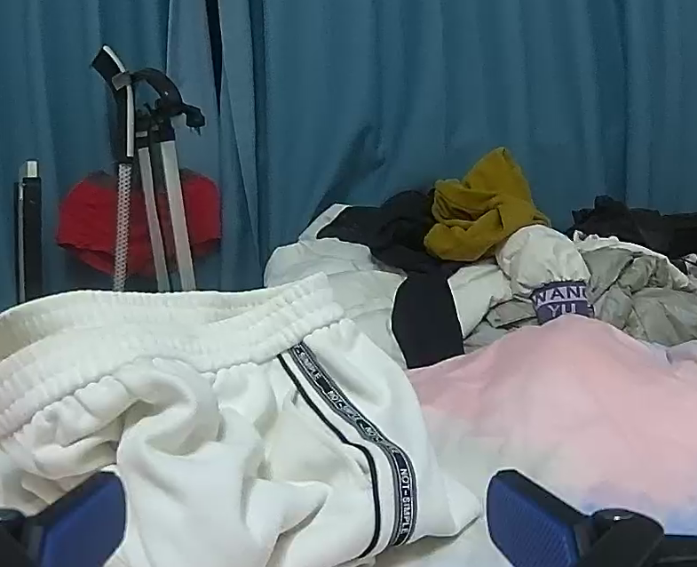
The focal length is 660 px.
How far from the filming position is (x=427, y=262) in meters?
1.263

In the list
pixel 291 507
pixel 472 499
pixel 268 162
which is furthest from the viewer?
pixel 268 162

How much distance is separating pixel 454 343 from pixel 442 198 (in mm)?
390

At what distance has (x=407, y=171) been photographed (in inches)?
64.14

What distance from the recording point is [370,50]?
156.8cm

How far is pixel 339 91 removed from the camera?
159.0 centimetres

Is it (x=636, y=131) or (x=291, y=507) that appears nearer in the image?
(x=291, y=507)

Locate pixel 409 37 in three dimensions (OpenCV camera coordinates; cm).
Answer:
(15.7, -61.4, 156.6)

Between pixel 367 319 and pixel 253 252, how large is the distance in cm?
61.0

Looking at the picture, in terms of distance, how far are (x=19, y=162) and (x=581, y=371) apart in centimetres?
160.7

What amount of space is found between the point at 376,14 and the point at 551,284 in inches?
33.65

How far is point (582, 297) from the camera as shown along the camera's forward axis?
1.082m

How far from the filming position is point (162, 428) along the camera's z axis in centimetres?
32.7

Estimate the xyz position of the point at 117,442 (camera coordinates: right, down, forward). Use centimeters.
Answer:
(-12.6, 8.6, 33.8)

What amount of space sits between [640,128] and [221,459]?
62.12 inches

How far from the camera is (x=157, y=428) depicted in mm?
327

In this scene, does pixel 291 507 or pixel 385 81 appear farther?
pixel 385 81

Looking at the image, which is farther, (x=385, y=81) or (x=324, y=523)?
(x=385, y=81)

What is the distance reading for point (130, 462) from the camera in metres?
0.316

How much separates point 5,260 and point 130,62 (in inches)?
26.03

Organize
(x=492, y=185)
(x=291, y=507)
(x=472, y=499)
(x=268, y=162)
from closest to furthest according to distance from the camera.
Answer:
(x=291, y=507)
(x=472, y=499)
(x=492, y=185)
(x=268, y=162)

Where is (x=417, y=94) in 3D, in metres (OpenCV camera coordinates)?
(0.174, -0.470, 1.591)

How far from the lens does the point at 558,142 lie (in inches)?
63.30
